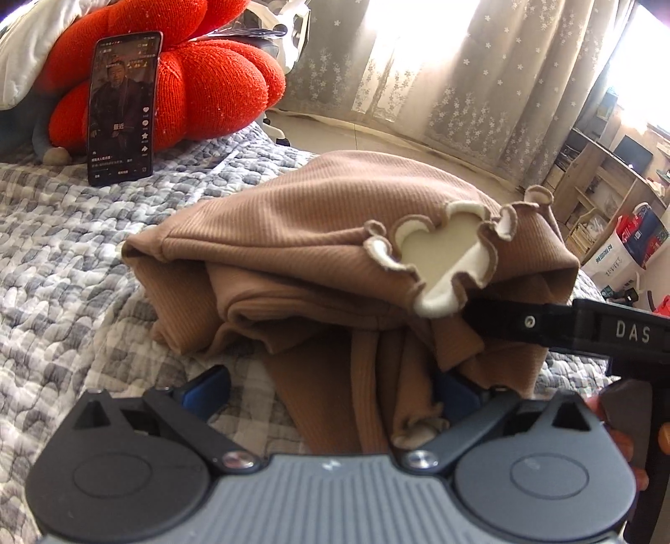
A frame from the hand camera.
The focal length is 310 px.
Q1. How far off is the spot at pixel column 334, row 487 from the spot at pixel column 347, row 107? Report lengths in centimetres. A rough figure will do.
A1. Around 203 centimetres.

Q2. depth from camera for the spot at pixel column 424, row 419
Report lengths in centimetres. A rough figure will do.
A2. The spot at pixel column 424, row 419 sits about 12 centimetres away.

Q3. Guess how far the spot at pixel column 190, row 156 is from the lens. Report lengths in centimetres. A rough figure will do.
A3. I'd say 34 centimetres.

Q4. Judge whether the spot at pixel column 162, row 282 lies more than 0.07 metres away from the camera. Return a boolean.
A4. True

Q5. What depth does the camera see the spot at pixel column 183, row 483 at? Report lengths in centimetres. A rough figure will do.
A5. It's 5 centimetres away.

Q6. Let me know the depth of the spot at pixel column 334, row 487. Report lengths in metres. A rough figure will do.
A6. The camera is 0.05 metres from the spot at pixel column 334, row 487.

